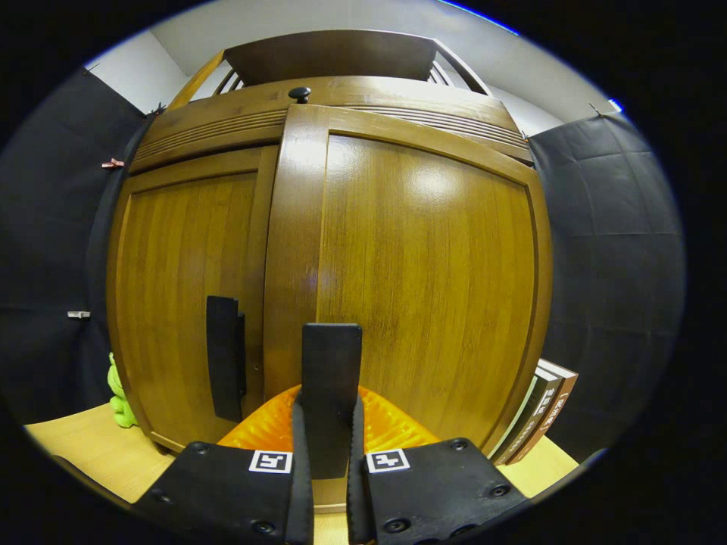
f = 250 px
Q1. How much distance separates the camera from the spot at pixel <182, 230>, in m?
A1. 0.209 m.

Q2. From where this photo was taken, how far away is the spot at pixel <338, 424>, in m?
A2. 0.108 m.

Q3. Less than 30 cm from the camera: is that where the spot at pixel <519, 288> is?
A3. Yes.

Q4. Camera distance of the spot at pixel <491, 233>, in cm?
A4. 19.6 cm.

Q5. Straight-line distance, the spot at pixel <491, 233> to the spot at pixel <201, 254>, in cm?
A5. 28.3 cm.

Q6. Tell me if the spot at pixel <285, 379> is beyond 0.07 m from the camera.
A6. Yes.

